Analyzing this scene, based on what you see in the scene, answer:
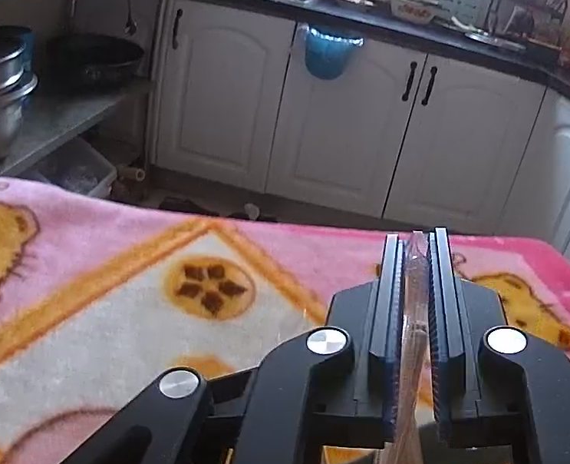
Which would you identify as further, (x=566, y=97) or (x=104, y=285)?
(x=566, y=97)

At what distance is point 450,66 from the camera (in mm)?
1305

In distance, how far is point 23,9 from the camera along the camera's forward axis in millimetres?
1140

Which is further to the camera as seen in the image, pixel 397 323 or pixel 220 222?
pixel 220 222

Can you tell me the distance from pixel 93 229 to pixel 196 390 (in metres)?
0.468

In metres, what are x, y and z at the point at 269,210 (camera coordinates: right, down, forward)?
(-0.053, -0.071, 1.631)

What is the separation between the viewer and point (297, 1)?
1352 mm

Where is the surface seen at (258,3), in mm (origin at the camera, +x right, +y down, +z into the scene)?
(-106, -668, 1303)

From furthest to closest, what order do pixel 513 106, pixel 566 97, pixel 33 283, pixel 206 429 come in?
pixel 513 106, pixel 566 97, pixel 33 283, pixel 206 429

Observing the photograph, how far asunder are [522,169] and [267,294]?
1.257 m

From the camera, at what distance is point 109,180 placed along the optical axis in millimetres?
1192

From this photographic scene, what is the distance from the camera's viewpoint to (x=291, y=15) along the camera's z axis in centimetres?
130.3

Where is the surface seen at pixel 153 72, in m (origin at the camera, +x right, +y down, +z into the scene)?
(-0.440, -0.480, 1.422)

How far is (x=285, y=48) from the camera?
1355 millimetres

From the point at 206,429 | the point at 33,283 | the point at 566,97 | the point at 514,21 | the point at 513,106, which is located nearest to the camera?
the point at 206,429

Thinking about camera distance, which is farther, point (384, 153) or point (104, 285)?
point (384, 153)

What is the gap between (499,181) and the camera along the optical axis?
1.468 m

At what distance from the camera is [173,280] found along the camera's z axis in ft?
1.512

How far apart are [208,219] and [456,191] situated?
1.168 meters

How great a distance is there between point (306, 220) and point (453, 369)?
156.4cm

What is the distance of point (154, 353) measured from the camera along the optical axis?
378 millimetres

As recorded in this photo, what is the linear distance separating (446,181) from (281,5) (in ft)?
2.560

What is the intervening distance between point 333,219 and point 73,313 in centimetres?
129.7
